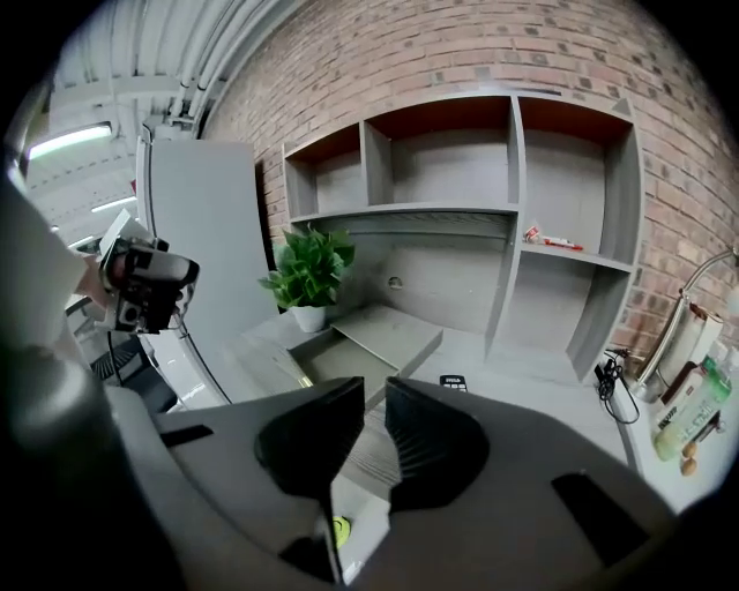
Q1. What's the distance from my viewpoint to the surface at (395, 382) in cm? Format: JSON
A1. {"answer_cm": 10.2}

Q2. In three-dimensional space, how far apart are the black remote at (453, 382) and the surface at (489, 268) in cm? Format: JSON
A2. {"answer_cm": 29.1}

Q3. The box at (348, 368) vs the black remote at (453, 382), which is nearer the lens? Format: JSON
A3. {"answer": "black remote"}

